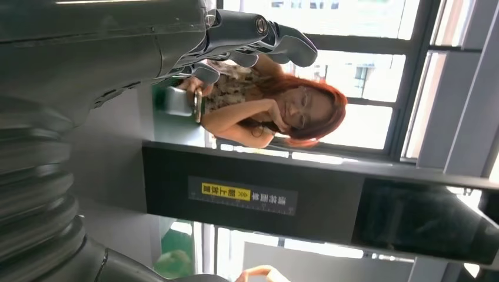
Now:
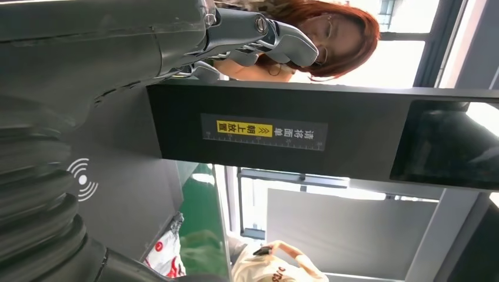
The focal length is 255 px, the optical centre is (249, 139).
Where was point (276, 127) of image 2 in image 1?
[253, 192]
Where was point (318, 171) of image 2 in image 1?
[289, 232]
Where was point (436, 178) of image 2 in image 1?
[389, 245]
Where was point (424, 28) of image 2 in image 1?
[391, 96]
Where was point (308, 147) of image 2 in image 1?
[280, 211]
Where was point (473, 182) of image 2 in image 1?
[420, 249]
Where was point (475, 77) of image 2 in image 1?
[437, 142]
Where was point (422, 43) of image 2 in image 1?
[390, 109]
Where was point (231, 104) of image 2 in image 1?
[215, 169]
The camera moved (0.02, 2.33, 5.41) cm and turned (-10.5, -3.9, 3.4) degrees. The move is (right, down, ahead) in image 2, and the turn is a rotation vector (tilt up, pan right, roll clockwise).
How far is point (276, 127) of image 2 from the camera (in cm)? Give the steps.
In image 1: (253, 192)
Lens distortion: small
Corrected for the turn = (253, 192) rotated by (10.5, 3.9, -3.4) degrees = (272, 144)
Disparity in y = 144 - 127 = 17 px
Pixels from centre = 144 - 139 = 5 px
Depth = (focal length * move down - pixels from centre * move ahead) / disparity = (255 * 2.33 - 5 * 5.41) / 17 = (594.15 - 27.05) / 17 = 567.1 / 17 = 33.4 cm
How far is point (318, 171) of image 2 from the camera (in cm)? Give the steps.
In image 1: (289, 232)
Lens distortion: small
Corrected for the turn = (289, 232) rotated by (10.5, 3.9, -3.4) degrees = (309, 180)
Disparity in x = 309 - 318 = -9 px, too small to triangulate
Depth by eye ≈ 34.6 cm
